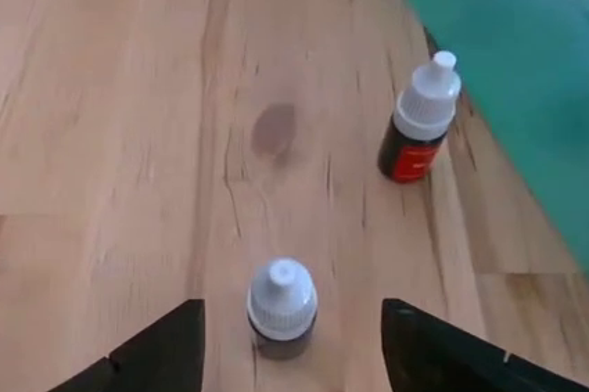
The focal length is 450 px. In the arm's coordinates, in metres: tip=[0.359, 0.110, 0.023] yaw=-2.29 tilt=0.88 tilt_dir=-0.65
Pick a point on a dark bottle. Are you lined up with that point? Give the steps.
Dark bottle: pixel (282, 306)
Where the gripper would land if it went straight down: (299, 317)
Gap right in the picture ≈ -0.004 m
Gap up in the picture ≈ 0.000 m
Picture right, in the arm's axes = (cos(yaw), sin(yaw)) = (cos(-2.29), sin(-2.29)) = (-0.659, -0.752)
Picture up, in the arm's axes = (-sin(yaw), cos(yaw)) = (0.752, -0.659)
Move = gap right × picture right + gap up × picture up = -0.004 × (-0.659, -0.752) + 0.000 × (0.752, -0.659) = (0.003, 0.003) m
New position = tip + move = (0.359, 0.110) + (0.003, 0.003) = (0.362, 0.113) m
Distance to move = √(0.003² + 0.003²) = 0.004 m
Lined up (within 0.02 m)? 0.004 < 0.02, so yes
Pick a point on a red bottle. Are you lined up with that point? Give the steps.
Red bottle: pixel (416, 123)
Where the gripper would land if it went straight down: (299, 317)
Gap right in the picture ≈ 0.039 m
Gap up in the picture ≈ 0.062 m
Picture right, in the arm's axes = (cos(yaw), sin(yaw)) = (cos(-2.29), sin(-2.29)) = (-0.659, -0.752)
Picture up, in the arm's axes = (-sin(yaw), cos(yaw)) = (0.752, -0.659)
Move = gap right × picture right + gap up × picture up = 0.039 × (-0.659, -0.752) + 0.062 × (0.752, -0.659) = (0.021, -0.070) m
New position = tip + move = (0.359, 0.110) + (0.021, -0.070) = (0.380, 0.040) m
Distance to move = √(0.021² + (-0.070)²) = 0.073 m
Lined up (within 0.02 m)? 0.073 ≥ 0.02, so no
